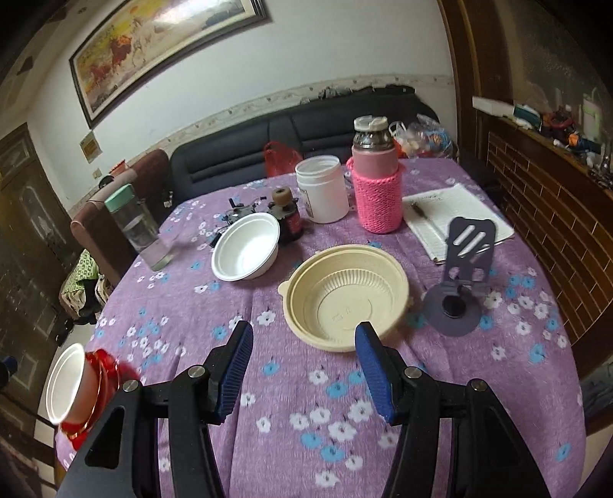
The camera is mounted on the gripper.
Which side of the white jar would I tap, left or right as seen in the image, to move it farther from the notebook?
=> right
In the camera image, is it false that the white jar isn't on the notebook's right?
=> no
